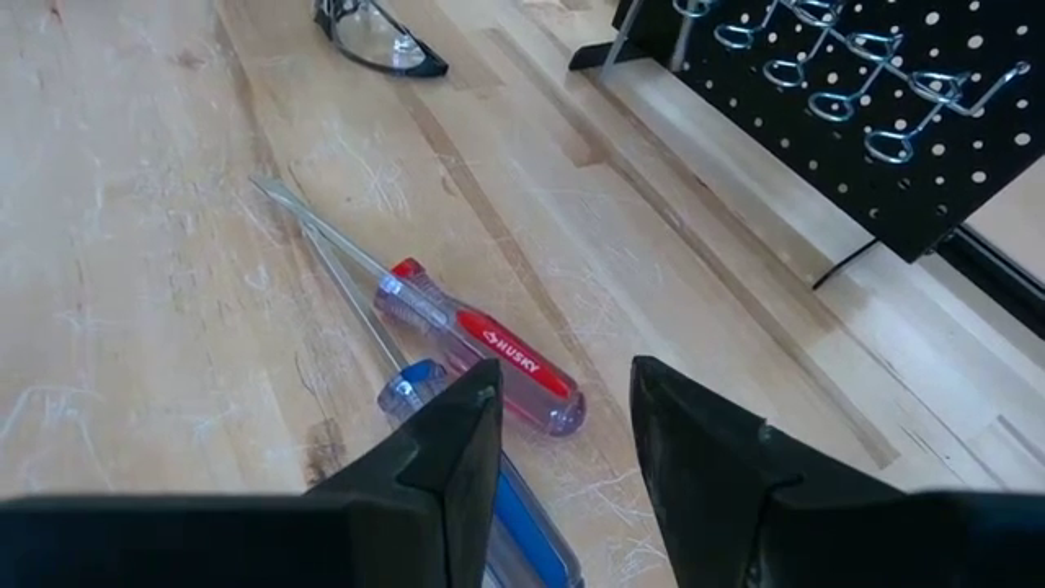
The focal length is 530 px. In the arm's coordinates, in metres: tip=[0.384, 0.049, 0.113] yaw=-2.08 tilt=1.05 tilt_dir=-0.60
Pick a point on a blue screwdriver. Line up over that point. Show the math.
Blue screwdriver: pixel (526, 520)
Going straight down, the gripper lands at: (494, 539)
Offset right in the image ≈ 0.010 m
Offset up in the image ≈ 0.003 m
Image right, in the arm's axes = (cos(yaw), sin(yaw)) = (cos(-2.08), sin(-2.08)) = (-0.487, -0.873)
Image up, in the arm's axes = (-sin(yaw), cos(yaw)) = (0.873, -0.487)
Move = offset right × image right + offset up × image up = 0.010 × (-0.487, -0.873) + 0.003 × (0.873, -0.487) = (-0.002, -0.010) m
Goal = tip + move = (0.384, 0.049) + (-0.002, -0.010) = (0.382, 0.039) m
Distance to move = √((-0.002)² + (-0.010)²) = 0.010 m
Lined up to begin with (within 0.02 m)? 0.010 < 0.02, so yes
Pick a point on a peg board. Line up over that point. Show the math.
Peg board: pixel (915, 113)
Going straight down, the gripper lands at: (494, 539)
Offset right in the image ≈ 0.227 m
Offset up in the image ≈ 0.217 m
Image right, in the arm's axes = (cos(yaw), sin(yaw)) = (cos(-2.08), sin(-2.08)) = (-0.487, -0.873)
Image up, in the arm's axes = (-sin(yaw), cos(yaw)) = (0.873, -0.487)
Move = offset right × image right + offset up × image up = 0.227 × (-0.487, -0.873) + 0.217 × (0.873, -0.487) = (0.079, -0.304) m
Goal = tip + move = (0.384, 0.049) + (0.079, -0.304) = (0.463, -0.255) m
Distance to move = √(0.079² + (-0.304)²) = 0.314 m
Lined up to begin with (within 0.02 m)? 0.314 ≥ 0.02, so no
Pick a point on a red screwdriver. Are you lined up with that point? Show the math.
Red screwdriver: pixel (475, 347)
Going straight down, the gripper lands at: (494, 539)
Offset right in the image ≈ -0.014 m
Offset up in the image ≈ 0.071 m
Image right, in the arm's axes = (cos(yaw), sin(yaw)) = (cos(-2.08), sin(-2.08)) = (-0.487, -0.873)
Image up, in the arm's axes = (-sin(yaw), cos(yaw)) = (0.873, -0.487)
Move = offset right × image right + offset up × image up = -0.014 × (-0.487, -0.873) + 0.071 × (0.873, -0.487) = (0.069, -0.022) m
Goal = tip + move = (0.384, 0.049) + (0.069, -0.022) = (0.453, 0.027) m
Distance to move = √(0.069² + (-0.022)²) = 0.072 m
Lined up (within 0.02 m)? 0.072 ≥ 0.02, so no
